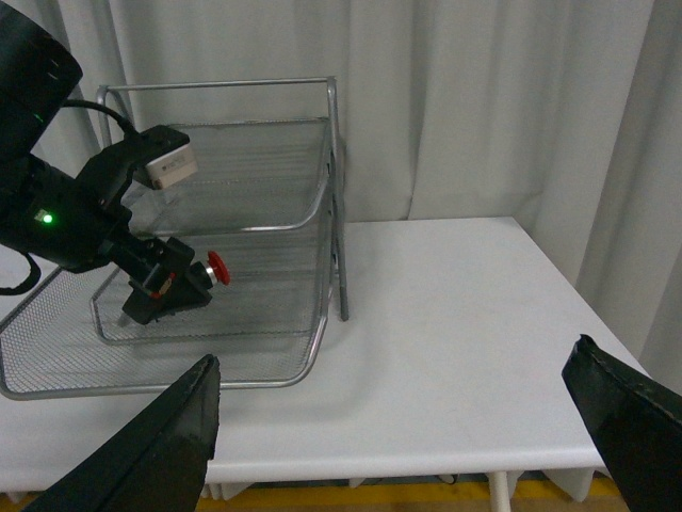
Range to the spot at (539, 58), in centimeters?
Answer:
61 cm
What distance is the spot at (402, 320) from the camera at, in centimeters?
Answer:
53 cm
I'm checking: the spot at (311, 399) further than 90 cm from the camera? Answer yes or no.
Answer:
no
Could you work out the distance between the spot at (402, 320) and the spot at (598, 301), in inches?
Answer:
18 in
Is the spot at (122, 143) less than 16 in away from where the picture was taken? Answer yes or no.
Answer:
yes
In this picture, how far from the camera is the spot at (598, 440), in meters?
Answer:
0.09 m
